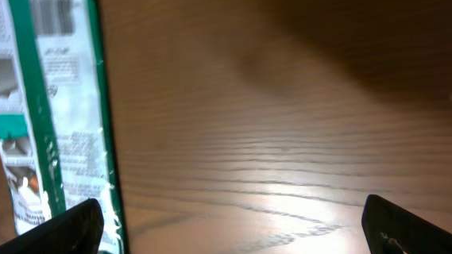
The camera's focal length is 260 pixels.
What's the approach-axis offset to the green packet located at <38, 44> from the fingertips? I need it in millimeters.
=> The green packet located at <38, 44> is 141 millimetres ahead.
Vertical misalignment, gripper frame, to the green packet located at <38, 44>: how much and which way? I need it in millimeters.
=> Shift 46 millimetres up to line up.
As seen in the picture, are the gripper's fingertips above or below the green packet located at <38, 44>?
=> In the picture, the gripper's fingertips are below the green packet located at <38, 44>.
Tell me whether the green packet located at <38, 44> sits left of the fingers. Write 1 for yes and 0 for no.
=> 1
